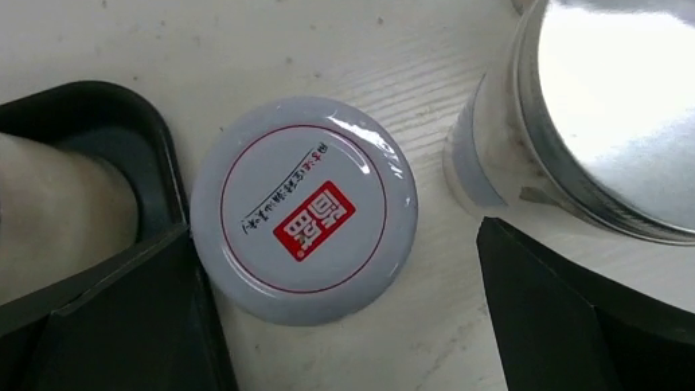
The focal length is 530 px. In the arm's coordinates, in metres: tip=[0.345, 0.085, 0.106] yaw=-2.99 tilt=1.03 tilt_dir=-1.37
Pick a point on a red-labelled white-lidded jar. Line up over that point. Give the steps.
Red-labelled white-lidded jar: at (304, 207)
Going straight down, the gripper lands at: (336, 233)
Error right in the image: about -0.007 m
Error up in the image: about 0.006 m
Image right, in the arm's axes = (cos(yaw), sin(yaw)) = (cos(-2.99), sin(-2.99)) = (-0.989, -0.151)
Image up, in the arm's axes = (-sin(yaw), cos(yaw)) = (0.151, -0.989)
Move = error right * image right + error up * image up = -0.007 * (-0.989, -0.151) + 0.006 * (0.151, -0.989) = (0.008, -0.005) m
Target = tip + move = (0.345, 0.085) + (0.008, -0.005) = (0.353, 0.080) m
Distance to move = sqrt(0.008^2 + (-0.005)^2) = 0.009 m
Lined up before moving (within 0.02 m)? 0.009 < 0.02, so yes
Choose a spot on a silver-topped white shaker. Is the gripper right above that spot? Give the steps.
Silver-topped white shaker: at (653, 65)
Going straight down, the gripper lands at: (336, 233)
Error right in the image: about 0.060 m
Error up in the image: about 0.024 m
Image right, in the arm's axes = (cos(yaw), sin(yaw)) = (cos(-2.99), sin(-2.99)) = (-0.989, -0.151)
Image up, in the arm's axes = (-sin(yaw), cos(yaw)) = (0.151, -0.989)
Move = error right * image right + error up * image up = 0.060 * (-0.989, -0.151) + 0.024 * (0.151, -0.989) = (-0.056, -0.033) m
Target = tip + move = (0.345, 0.085) + (-0.056, -0.033) = (0.289, 0.052) m
Distance to move = sqrt((-0.056)^2 + (-0.033)^2) = 0.065 m
Lined up (within 0.02 m)? 0.065 >= 0.02, so no
